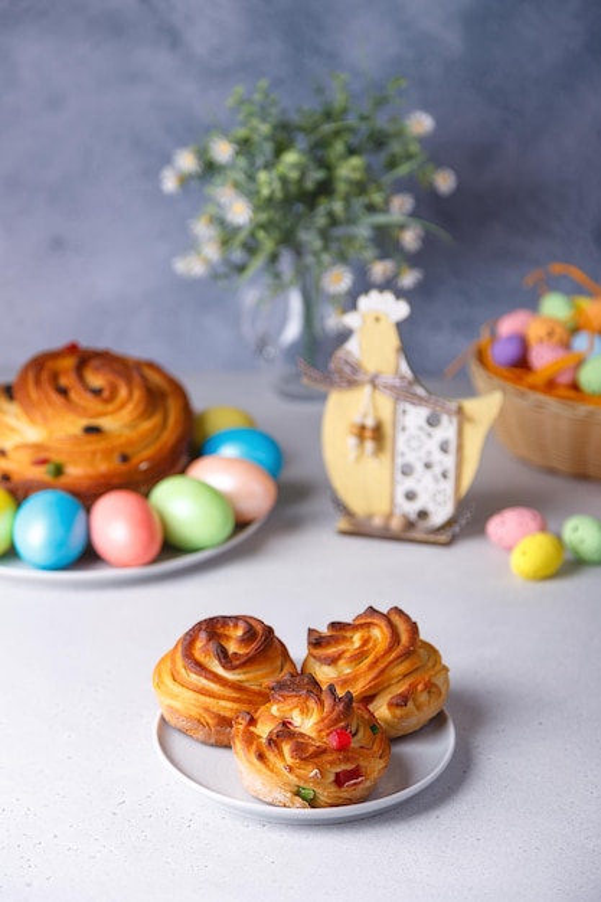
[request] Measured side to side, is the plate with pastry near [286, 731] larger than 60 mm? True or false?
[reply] True
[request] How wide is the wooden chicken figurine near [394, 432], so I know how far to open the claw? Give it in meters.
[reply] Around 0.116 m, I'd say.
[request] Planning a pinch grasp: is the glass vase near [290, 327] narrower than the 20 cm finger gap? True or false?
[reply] True
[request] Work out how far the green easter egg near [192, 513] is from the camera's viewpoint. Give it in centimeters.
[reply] Somewhere near 124.3 cm.
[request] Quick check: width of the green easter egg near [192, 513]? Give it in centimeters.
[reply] Roughly 4.4 cm.
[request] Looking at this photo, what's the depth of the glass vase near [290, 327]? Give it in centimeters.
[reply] I'd estimate 151.8 cm.
